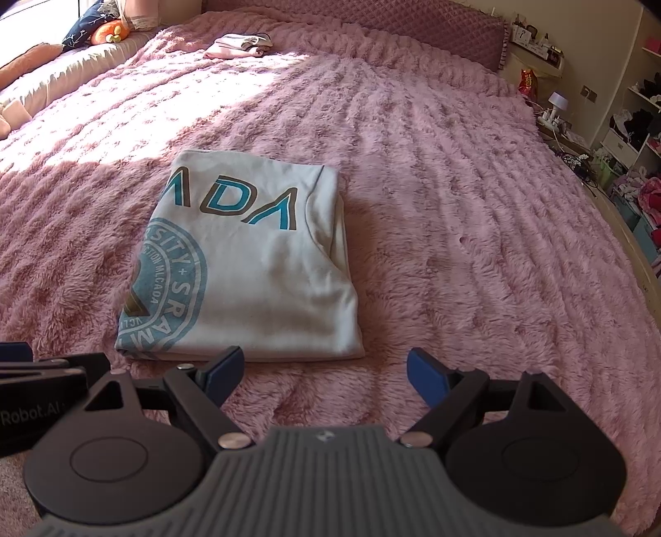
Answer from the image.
sensor-to-fluffy pink blanket near 454,206 distance: 49.5 centimetres.
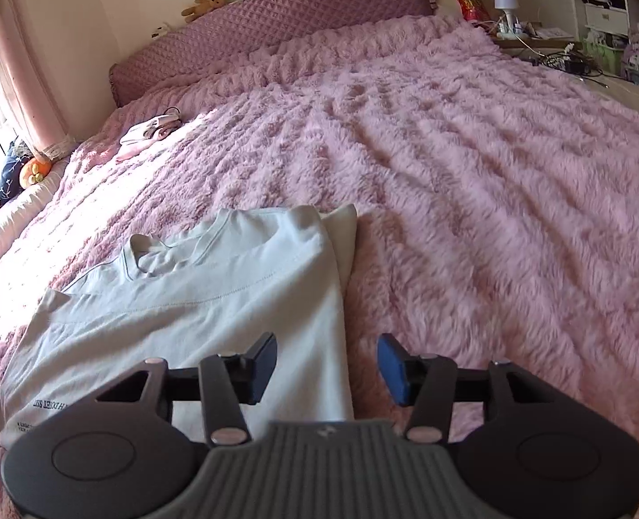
sensor-to-pink fluffy blanket near 510,184 distance: 28.6 centimetres.
